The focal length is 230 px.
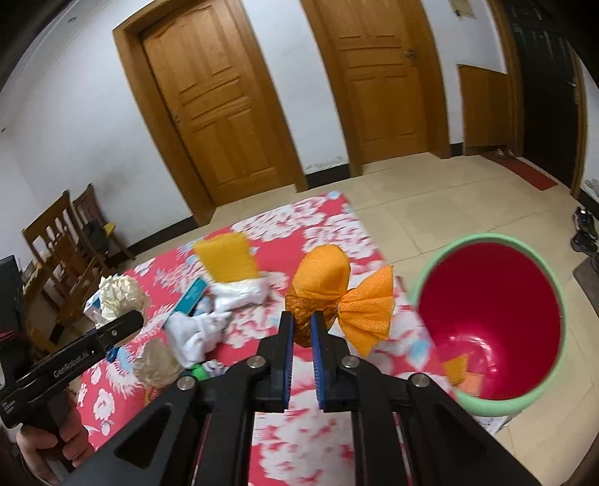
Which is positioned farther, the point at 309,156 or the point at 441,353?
the point at 309,156

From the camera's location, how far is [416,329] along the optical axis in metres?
0.19

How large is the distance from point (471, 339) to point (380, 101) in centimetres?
185.9

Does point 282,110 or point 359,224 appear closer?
point 359,224

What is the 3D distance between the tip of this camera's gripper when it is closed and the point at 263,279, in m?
0.16

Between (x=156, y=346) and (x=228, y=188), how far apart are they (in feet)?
6.39

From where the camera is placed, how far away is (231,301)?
265 millimetres

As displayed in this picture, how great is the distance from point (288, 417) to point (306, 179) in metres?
1.71

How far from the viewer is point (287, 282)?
290 millimetres

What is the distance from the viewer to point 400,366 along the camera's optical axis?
0.17 metres

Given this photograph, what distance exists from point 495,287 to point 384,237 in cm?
85.9

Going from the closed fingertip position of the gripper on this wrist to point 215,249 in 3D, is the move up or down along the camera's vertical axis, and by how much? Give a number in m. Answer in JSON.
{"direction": "up", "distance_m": 0.050}

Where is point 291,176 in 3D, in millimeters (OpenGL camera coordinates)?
(-77, 709, -1855)

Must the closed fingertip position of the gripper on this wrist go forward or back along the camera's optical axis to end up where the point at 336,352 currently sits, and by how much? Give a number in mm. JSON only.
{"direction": "back", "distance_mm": 44}

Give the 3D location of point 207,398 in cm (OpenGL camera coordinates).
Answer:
(-3.0, -4.5, -6.1)

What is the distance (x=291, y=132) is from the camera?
1446 mm

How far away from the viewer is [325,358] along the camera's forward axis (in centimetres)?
8.0

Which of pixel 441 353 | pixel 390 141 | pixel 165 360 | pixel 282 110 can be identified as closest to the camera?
pixel 165 360

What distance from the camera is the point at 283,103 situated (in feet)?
4.25

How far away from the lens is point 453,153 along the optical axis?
1.57m

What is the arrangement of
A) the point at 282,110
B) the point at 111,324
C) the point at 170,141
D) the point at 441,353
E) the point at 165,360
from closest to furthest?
the point at 111,324 → the point at 165,360 → the point at 441,353 → the point at 282,110 → the point at 170,141

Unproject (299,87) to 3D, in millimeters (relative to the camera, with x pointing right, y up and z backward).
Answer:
(-6, 1158, -1226)

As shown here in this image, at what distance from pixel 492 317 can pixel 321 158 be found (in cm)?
156.3

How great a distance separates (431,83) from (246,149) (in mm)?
1669

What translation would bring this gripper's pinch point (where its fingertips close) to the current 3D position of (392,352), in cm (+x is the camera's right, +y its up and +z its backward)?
(8.1, -4.6, -5.2)

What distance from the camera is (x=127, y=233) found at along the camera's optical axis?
5.839 ft

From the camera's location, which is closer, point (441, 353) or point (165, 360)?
point (165, 360)
